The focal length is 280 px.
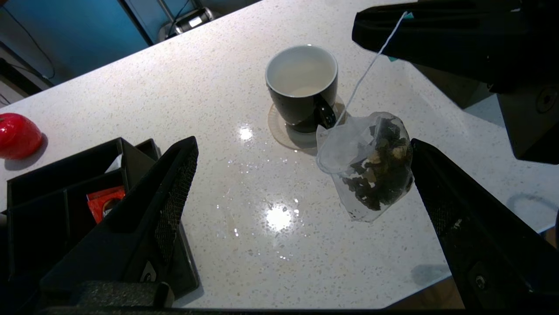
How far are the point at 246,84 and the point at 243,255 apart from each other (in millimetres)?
283

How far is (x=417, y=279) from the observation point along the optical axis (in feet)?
1.004

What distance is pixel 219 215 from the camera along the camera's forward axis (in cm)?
38.1

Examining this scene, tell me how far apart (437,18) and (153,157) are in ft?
1.305

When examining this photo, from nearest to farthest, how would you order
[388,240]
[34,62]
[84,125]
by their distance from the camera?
[388,240]
[84,125]
[34,62]

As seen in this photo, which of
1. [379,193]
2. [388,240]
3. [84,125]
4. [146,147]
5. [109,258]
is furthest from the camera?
[84,125]

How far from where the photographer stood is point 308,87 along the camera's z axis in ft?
1.156

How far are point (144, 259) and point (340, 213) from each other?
303mm

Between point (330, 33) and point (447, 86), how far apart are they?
0.226 m

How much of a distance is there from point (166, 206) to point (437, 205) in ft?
0.306

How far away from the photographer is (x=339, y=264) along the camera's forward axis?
0.328 metres

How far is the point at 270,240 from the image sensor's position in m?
0.355

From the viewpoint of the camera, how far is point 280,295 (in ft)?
1.063

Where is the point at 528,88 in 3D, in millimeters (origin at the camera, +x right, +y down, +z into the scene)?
(110, -32, 127)

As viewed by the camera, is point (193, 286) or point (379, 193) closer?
point (379, 193)

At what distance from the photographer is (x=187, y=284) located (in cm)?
33.8

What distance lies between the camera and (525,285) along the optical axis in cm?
6.3

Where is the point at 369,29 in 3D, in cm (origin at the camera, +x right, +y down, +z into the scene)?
(4.5, -6.7, 14.7)

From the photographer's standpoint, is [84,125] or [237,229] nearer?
[237,229]

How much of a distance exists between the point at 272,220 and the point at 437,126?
0.260 meters

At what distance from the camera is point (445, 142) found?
379 millimetres

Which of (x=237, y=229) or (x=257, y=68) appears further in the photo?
(x=257, y=68)

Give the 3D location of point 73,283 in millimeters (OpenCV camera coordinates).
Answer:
(-47, 28, 63)
